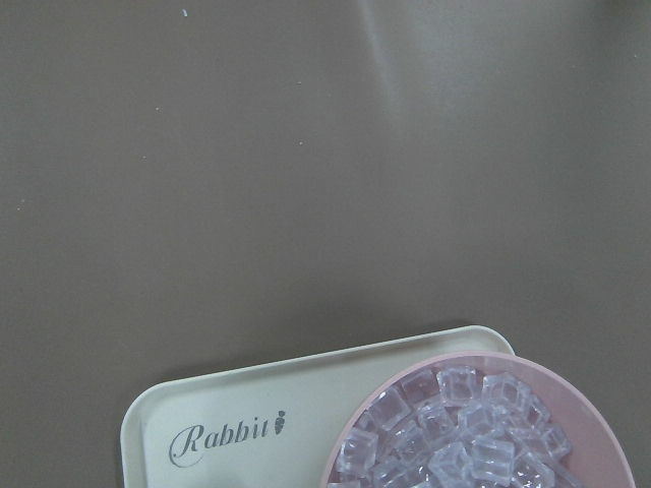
Operator: Between the point at (403, 306) and the point at (424, 436), which is at greater depth?
Robot: That would be the point at (403, 306).
Operator: If I'm looking through this camera, how far away is the point at (205, 415)?
Robot: Approximately 35.8 centimeters.
Operator: What's the depth of the point at (475, 233) in this frame?
Robot: Depth: 42.0 centimeters.
Operator: what depth is the point at (78, 259) at
Robot: Maybe 37.0 centimeters.
